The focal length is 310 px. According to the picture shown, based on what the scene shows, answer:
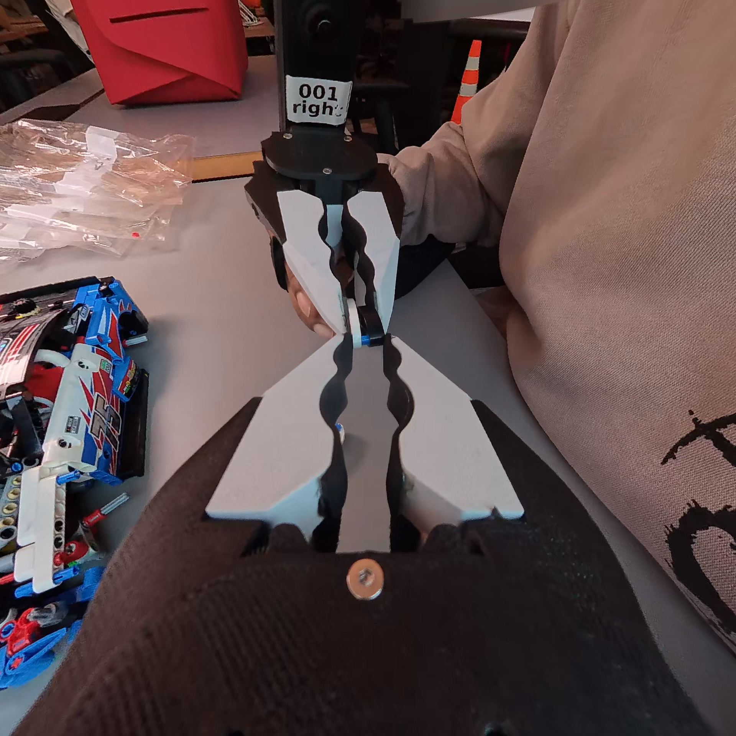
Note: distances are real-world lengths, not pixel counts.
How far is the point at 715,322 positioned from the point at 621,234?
0.193 feet

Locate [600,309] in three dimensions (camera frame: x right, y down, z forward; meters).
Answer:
(0.127, -0.032, 0.169)

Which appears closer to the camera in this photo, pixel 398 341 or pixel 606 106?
pixel 398 341

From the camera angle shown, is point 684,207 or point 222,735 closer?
point 222,735

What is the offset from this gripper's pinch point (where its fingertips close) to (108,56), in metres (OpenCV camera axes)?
(-0.542, -0.635, 0.492)

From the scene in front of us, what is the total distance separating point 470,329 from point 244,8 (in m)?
3.128

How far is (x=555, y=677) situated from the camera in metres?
0.041

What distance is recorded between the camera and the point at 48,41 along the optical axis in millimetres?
2629

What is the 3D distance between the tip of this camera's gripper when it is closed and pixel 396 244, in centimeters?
6.5

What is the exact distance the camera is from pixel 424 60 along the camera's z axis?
92.3cm

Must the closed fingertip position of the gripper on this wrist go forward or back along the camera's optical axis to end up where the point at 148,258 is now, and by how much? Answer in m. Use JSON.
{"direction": "forward", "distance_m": 0.229}

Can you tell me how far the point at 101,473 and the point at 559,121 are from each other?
36.5 centimetres

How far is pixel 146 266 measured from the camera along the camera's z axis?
1.219 feet

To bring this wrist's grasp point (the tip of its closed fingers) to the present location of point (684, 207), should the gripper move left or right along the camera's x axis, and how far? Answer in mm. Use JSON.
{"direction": "right", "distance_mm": 132}

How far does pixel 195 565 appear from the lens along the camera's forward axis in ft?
0.181

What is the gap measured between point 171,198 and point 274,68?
0.981 meters

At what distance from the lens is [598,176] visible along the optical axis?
17.1 cm

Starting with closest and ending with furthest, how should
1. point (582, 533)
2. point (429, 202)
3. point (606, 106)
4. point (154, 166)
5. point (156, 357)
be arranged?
1. point (582, 533)
2. point (606, 106)
3. point (156, 357)
4. point (429, 202)
5. point (154, 166)

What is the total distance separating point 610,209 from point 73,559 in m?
0.333

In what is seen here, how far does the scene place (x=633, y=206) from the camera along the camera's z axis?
150 mm

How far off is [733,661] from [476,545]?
0.202 meters

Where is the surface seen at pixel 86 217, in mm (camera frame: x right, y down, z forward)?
(-345, -184, 379)

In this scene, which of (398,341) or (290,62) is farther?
(290,62)

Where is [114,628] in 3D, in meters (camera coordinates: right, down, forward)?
(-0.039, 0.040, 0.048)

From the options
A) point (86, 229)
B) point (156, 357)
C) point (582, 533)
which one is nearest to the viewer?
point (582, 533)

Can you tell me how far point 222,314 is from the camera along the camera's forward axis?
1.027ft

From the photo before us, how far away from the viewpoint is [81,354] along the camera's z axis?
0.221 meters
